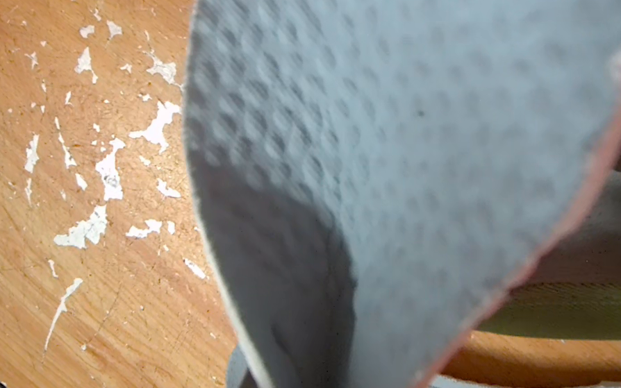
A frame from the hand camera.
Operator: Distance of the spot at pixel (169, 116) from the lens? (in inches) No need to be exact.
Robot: roughly 9 in
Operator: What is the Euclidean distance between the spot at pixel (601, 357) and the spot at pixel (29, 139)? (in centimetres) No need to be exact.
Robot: roughly 30 cm
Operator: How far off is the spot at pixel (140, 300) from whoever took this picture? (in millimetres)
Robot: roughly 268 mm
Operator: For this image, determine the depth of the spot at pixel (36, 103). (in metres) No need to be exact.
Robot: roughly 0.25 m
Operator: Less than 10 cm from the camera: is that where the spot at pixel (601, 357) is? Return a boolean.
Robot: false
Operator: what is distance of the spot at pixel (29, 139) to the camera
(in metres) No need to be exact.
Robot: roughly 0.26 m
